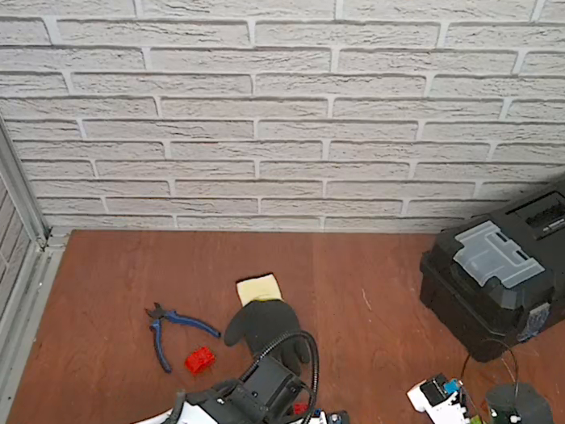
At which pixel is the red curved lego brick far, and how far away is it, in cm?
(202, 358), 101.8 cm
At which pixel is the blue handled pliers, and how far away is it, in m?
(158, 316), 1.075 m
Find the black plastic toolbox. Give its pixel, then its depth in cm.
(499, 277), 92.7 cm
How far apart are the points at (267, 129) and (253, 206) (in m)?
0.188
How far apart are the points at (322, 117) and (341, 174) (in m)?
0.130
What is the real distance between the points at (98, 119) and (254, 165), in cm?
29.9
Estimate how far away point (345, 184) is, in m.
1.178
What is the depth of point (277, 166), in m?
1.148
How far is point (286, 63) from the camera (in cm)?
98.3
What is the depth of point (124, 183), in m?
1.181
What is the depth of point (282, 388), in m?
0.710
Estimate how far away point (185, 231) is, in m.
1.245
